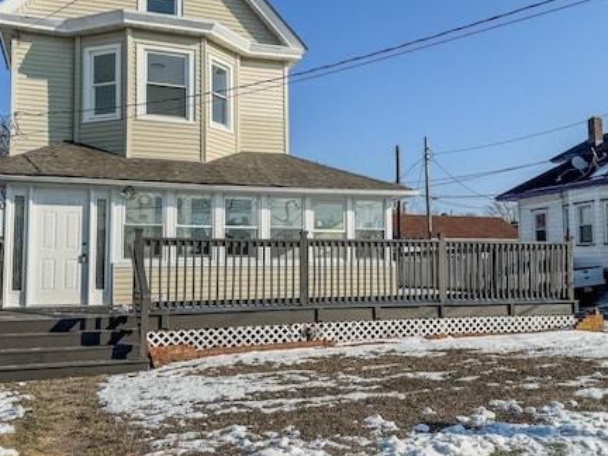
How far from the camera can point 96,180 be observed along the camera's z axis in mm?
10815

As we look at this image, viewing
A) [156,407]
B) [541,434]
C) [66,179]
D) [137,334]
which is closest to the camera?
[541,434]

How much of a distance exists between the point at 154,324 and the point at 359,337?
3.57 meters

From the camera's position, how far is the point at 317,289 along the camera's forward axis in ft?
33.6

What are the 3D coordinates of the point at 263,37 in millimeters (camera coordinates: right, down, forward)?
(-998, -4745, 14420)

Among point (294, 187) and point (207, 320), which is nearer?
point (207, 320)

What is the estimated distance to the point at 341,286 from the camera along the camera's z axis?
11.6 metres

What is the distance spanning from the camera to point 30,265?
10.8 m

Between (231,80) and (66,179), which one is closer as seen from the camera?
(66,179)

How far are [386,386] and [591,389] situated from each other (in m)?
2.24

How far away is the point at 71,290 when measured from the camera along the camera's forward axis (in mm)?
11055

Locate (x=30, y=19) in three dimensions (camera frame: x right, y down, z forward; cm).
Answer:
(-579, -442, 1228)

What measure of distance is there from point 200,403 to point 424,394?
2.37m

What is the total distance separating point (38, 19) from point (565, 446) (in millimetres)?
12553

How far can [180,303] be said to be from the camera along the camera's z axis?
9.34 m

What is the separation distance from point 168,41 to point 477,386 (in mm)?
9758

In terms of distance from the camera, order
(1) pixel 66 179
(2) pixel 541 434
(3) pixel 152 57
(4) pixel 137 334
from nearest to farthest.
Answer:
1. (2) pixel 541 434
2. (4) pixel 137 334
3. (1) pixel 66 179
4. (3) pixel 152 57

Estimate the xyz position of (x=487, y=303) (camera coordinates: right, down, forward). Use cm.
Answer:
(350, 144, 1108)

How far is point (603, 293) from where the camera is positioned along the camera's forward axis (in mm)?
21482

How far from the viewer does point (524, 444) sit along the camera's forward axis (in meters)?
4.43

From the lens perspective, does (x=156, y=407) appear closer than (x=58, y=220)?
Yes

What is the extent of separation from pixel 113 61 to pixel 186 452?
10.3 metres

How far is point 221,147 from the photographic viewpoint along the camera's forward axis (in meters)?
13.4
